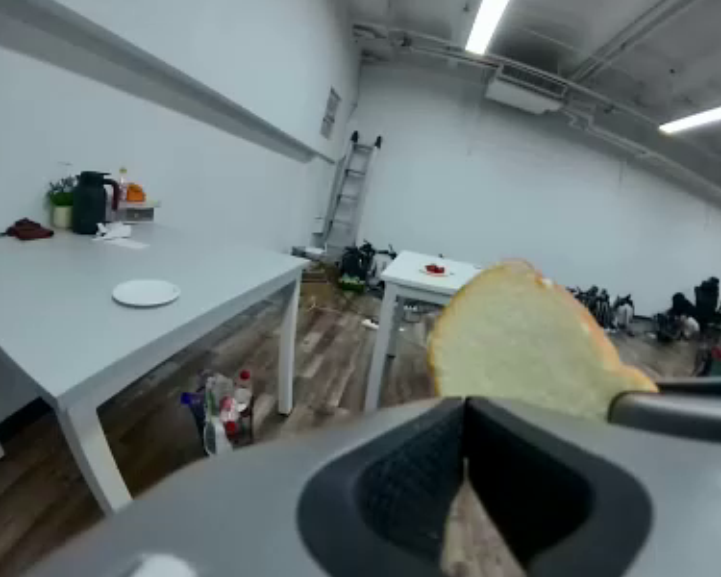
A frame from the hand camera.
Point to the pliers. not in the image
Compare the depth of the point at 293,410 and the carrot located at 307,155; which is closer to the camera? not visible
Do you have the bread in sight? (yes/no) yes
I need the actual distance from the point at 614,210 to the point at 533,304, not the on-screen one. 481 cm
